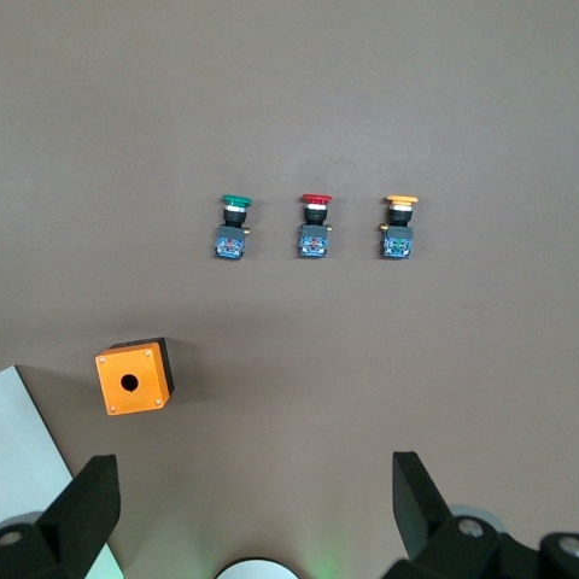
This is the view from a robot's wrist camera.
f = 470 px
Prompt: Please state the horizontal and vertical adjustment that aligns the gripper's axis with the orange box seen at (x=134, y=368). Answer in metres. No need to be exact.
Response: left by 0.17 metres, then down by 0.08 metres

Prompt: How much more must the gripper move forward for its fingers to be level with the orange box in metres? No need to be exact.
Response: 0.40 metres

